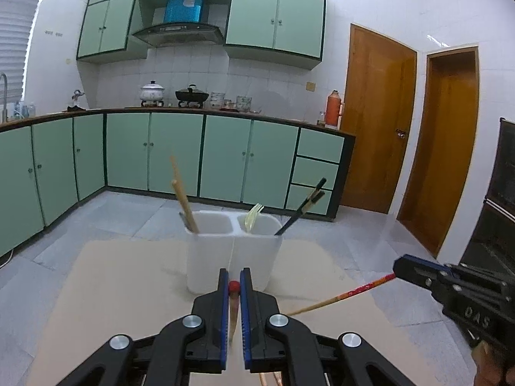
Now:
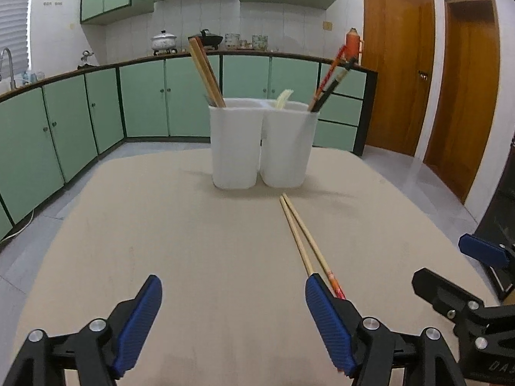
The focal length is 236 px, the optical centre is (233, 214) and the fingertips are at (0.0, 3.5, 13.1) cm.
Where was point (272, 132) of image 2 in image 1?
[240, 251]
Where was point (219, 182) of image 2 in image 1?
[192, 288]
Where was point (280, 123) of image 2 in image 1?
[248, 245]
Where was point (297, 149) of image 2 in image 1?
[262, 264]
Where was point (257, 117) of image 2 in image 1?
[227, 242]
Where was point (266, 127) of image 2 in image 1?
[235, 249]
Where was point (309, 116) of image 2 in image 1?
[274, 240]
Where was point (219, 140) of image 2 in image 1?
[193, 259]
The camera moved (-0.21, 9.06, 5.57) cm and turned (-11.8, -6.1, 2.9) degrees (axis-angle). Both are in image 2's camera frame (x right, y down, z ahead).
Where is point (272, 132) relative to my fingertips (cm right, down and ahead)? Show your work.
Same point in image 1: (240, 251)
Lens distortion: too large to triangulate
Depth ~ 29.1 cm
Right of the camera ~ 5.0 cm
Down from the camera ~ -10.8 cm
From the fingertips = (right, down, depth) - fingertips = (5.0, -10.8, 29.1) - (0.0, 3.5, 13.1) = (5.0, -14.3, 16.0) cm
Between the fingers? no
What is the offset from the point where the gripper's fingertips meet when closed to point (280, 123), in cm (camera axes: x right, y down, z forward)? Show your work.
Same point in image 1: (248, 245)
Lens distortion: too large to triangulate
Depth ~ 28.2 cm
Right of the camera ~ 5.9 cm
Down from the camera ~ -11.8 cm
From the fingertips = (right, down, depth) - fingertips = (5.9, -11.8, 28.2) - (0.0, 3.5, 13.1) = (5.9, -15.3, 15.1) cm
Between the fingers? no
